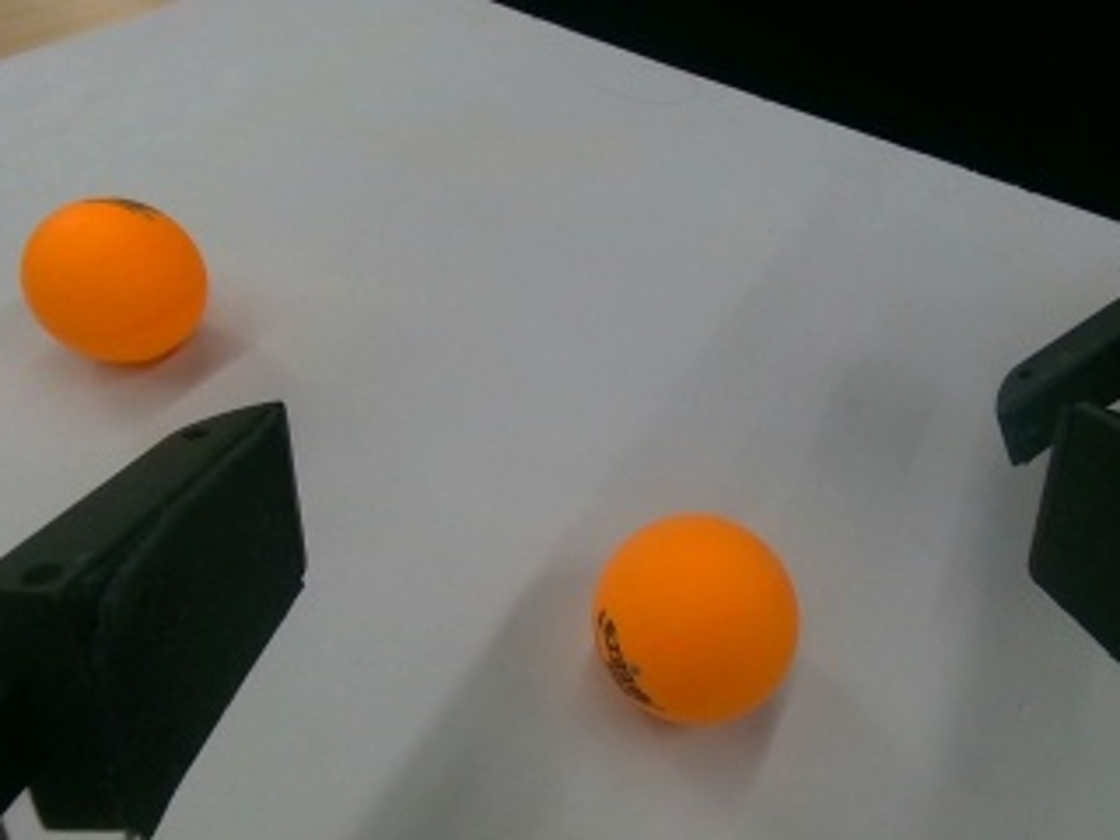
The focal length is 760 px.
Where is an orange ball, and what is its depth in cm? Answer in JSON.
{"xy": [113, 264], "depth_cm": 17.6}
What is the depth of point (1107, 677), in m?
0.18
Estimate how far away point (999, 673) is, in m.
0.17
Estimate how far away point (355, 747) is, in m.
0.14
